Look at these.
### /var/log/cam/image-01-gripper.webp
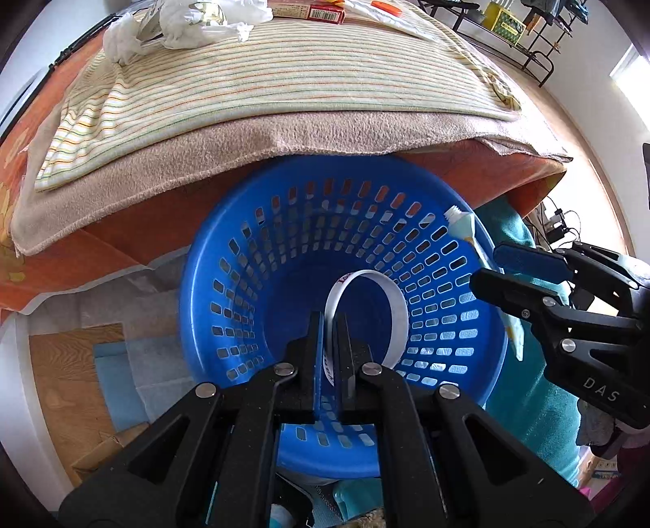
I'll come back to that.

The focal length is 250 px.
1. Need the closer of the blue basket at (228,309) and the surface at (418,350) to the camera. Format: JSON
{"value": "blue basket at (228,309)"}
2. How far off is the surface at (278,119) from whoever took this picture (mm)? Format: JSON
{"value_mm": 120}
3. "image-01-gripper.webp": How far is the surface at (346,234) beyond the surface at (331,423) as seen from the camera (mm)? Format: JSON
{"value_mm": 127}
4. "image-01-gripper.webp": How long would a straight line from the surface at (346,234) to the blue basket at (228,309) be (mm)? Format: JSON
{"value_mm": 177}
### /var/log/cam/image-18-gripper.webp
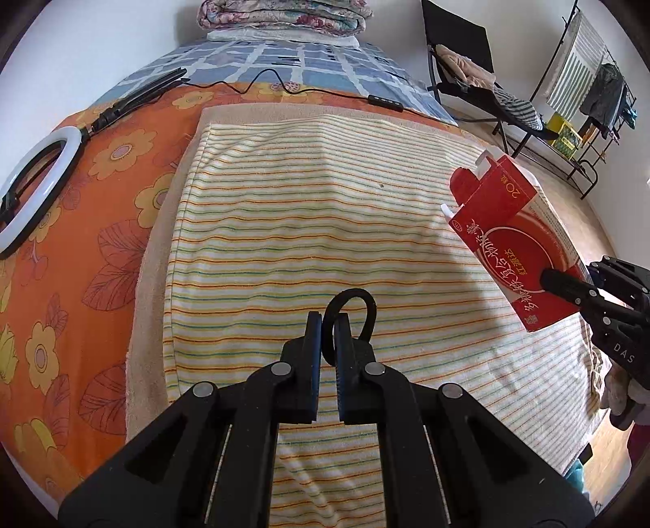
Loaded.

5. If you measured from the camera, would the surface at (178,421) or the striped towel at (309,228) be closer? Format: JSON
{"value": "surface at (178,421)"}
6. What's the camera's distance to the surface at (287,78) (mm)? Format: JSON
{"value_mm": 452}
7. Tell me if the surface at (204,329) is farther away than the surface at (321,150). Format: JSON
{"value": false}
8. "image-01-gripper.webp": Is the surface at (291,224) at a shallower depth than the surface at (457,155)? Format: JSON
{"value": false}
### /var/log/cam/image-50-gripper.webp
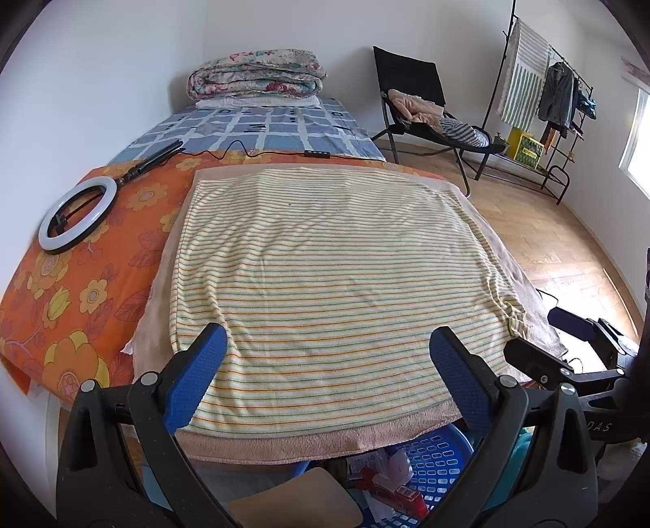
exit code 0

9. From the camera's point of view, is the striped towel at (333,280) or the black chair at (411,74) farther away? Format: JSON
{"value": "black chair"}
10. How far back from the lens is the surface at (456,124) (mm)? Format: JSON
{"value_mm": 1000}
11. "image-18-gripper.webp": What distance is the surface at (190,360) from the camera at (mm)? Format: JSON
{"value_mm": 123}
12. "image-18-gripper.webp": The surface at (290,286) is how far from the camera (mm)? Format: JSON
{"value_mm": 160}
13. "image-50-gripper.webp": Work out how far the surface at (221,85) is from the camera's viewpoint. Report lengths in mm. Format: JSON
{"value_mm": 989}
